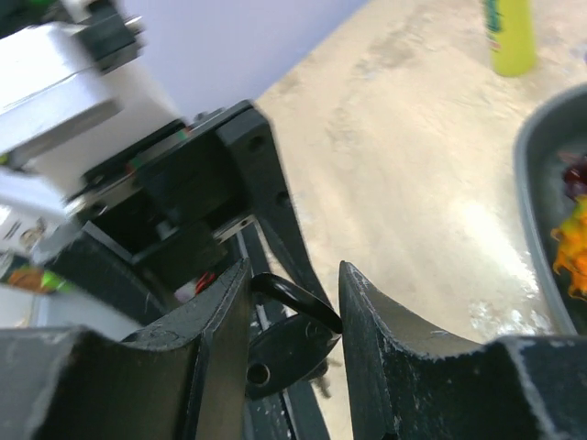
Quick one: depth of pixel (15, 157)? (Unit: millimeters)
105 millimeters from the camera.
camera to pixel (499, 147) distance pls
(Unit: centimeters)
Maybe 37.1 centimeters.
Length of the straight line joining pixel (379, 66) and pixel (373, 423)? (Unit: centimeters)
About 52.9 centimeters.
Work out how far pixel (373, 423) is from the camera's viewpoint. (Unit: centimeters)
Pixel (373, 423) sits about 7.8 centimeters away.
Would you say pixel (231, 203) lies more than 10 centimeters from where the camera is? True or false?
True.
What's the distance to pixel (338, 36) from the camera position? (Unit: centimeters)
Pixel (338, 36) sits about 60.3 centimeters away.
